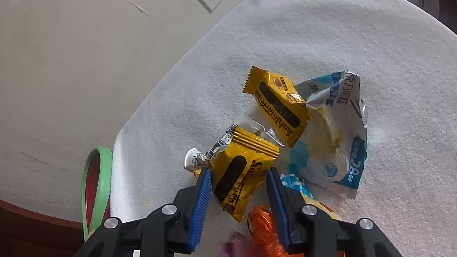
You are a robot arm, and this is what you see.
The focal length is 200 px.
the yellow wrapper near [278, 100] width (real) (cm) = 3.5
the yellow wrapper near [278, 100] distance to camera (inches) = 6.1
